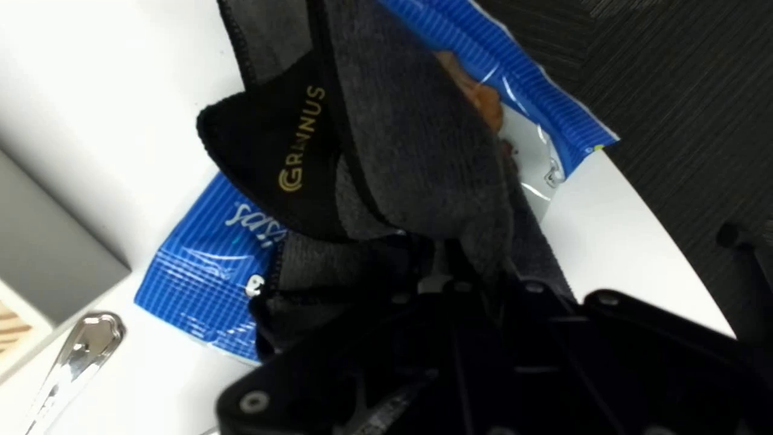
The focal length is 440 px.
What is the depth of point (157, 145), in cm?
19.1
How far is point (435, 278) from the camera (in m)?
0.14
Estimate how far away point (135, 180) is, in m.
0.19
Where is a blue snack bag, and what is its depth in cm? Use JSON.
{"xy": [223, 272], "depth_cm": 18.4}
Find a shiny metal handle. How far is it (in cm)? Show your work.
Pixel: (90, 338)
Edges: (54, 362), (85, 386)
Size in pixels = sqrt((85 - 54)^2 + (386 - 362)^2) = 39 px
True size: about 1.7 cm
Distance from the camera = focal length * true size / size in pixels = 440 * 1.7 / 39 = 19.2 cm
